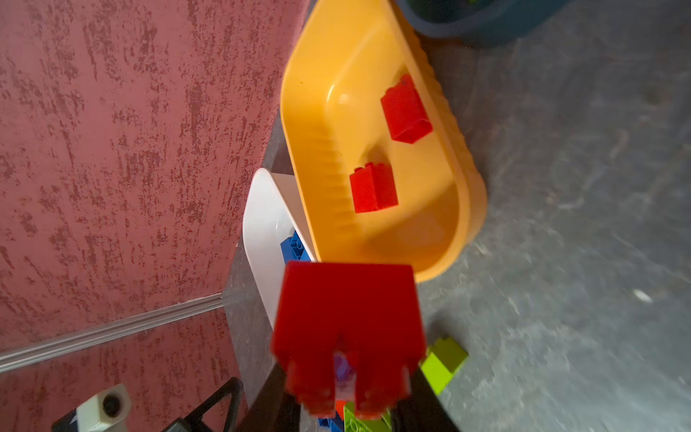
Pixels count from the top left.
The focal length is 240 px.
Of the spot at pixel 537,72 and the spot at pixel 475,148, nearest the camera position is the spot at pixel 537,72.
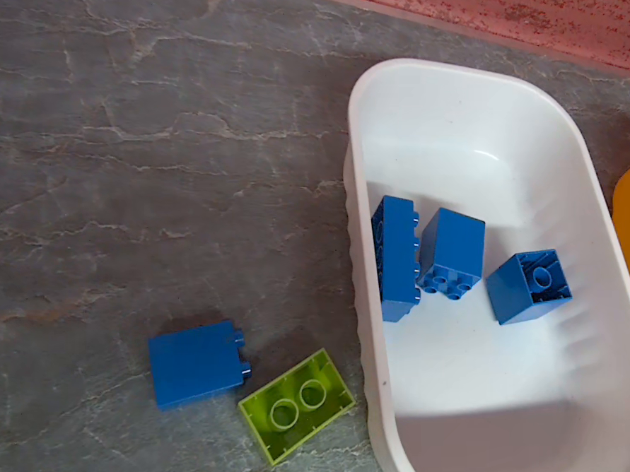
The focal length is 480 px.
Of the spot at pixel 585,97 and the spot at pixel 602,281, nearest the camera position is the spot at pixel 602,281.
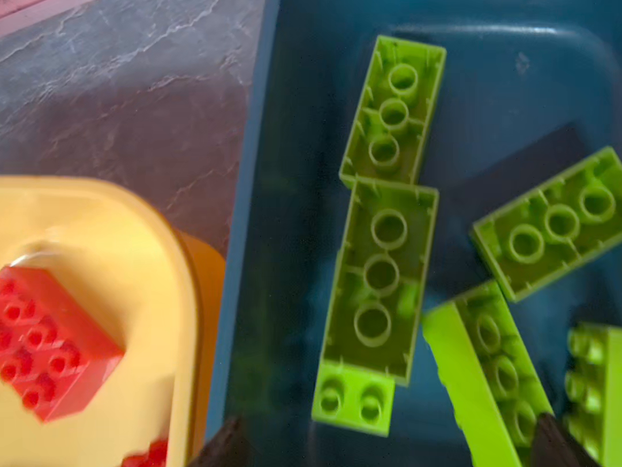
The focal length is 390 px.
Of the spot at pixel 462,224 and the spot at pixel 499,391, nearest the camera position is the spot at pixel 499,391.
